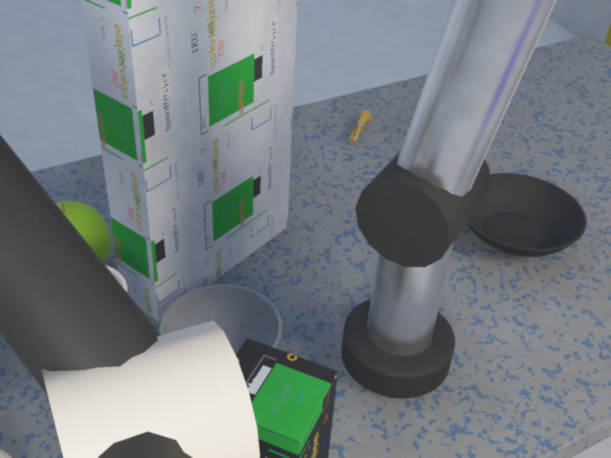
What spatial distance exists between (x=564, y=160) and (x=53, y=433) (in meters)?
0.676

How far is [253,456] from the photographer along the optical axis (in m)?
0.289

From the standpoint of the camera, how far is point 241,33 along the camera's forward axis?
637 mm

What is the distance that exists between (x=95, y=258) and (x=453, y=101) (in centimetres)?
27.7

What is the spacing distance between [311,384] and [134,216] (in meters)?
0.232

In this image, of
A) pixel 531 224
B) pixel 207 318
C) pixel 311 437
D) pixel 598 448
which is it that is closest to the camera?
pixel 311 437

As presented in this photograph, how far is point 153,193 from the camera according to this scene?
0.635 meters

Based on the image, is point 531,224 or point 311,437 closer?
point 311,437

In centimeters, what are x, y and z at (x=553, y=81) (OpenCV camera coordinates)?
(36.0, -21.5, 113.0)

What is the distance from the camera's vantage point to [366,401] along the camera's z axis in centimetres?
66.3

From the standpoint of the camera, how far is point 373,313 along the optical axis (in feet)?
2.145

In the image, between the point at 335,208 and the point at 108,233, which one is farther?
the point at 335,208

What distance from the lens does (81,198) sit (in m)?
0.860

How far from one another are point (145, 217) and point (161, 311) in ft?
0.366

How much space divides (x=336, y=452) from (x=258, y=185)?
0.268 metres

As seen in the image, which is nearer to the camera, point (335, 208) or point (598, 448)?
point (335, 208)

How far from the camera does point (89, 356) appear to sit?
28.1 cm

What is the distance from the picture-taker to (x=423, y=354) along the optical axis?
0.660 m

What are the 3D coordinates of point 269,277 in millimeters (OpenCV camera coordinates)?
(-36, 48, 777)

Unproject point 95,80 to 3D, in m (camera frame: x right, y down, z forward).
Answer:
(-0.160, -0.114, 0.595)

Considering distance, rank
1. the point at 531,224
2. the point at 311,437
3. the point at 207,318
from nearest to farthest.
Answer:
the point at 311,437 < the point at 207,318 < the point at 531,224

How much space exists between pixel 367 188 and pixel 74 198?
42.6 cm

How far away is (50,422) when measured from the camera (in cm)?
63.0
